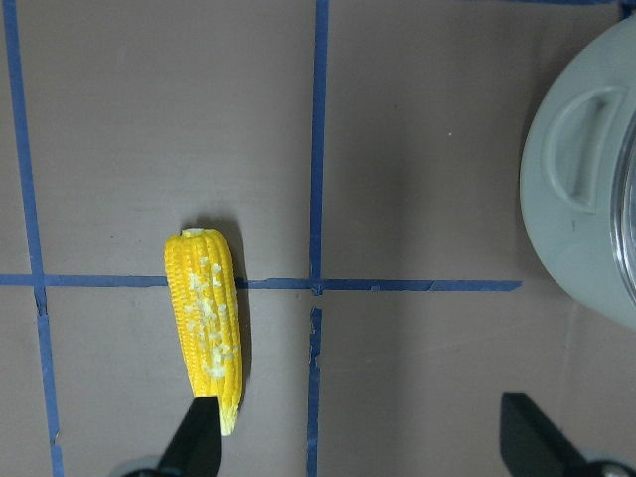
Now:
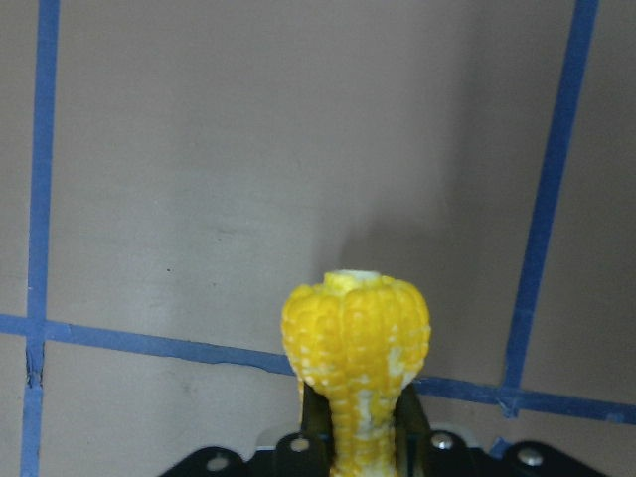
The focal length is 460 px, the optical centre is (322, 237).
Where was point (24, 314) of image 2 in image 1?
[29, 272]
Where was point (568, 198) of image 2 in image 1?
[328, 170]
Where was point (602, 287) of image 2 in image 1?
[355, 217]
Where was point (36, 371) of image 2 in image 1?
[42, 305]
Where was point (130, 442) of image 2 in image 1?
[105, 340]
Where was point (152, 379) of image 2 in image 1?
[112, 300]
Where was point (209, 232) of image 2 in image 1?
[132, 212]
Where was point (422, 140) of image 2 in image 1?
[244, 147]
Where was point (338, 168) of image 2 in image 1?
[199, 167]
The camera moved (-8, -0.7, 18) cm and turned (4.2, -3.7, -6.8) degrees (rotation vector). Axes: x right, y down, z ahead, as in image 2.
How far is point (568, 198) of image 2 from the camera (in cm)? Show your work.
Same point in image 1: (328, 170)
Lens distortion: small
Corrected for the turn = (328, 170) rotated by (-4.2, 3.7, 6.8) degrees = (363, 207)
Disparity in x = 363 - 568 = -205 px
Pixels from centre = 363 - 322 = 41 px
Depth = (focal length · move right - pixels from centre · move ahead) / disparity = (460 · (-8) - 41 · 18) / (-205) = (-3680 - 738) / (-205) = -4418 / (-205) = 21.6 cm
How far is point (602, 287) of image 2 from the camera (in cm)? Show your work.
Same point in image 1: (355, 217)
Lens distortion: small
Corrected for the turn = (355, 217) rotated by (-4.2, 3.7, 6.8) degrees = (385, 256)
Disparity in x = 385 - 602 = -217 px
Pixels from centre = 385 - 322 = 63 px
Depth = (focal length · move right - pixels from centre · move ahead) / disparity = (460 · (-8) - 63 · 18) / (-217) = (-3680 - 1134) / (-217) = -4814 / (-217) = 22.2 cm
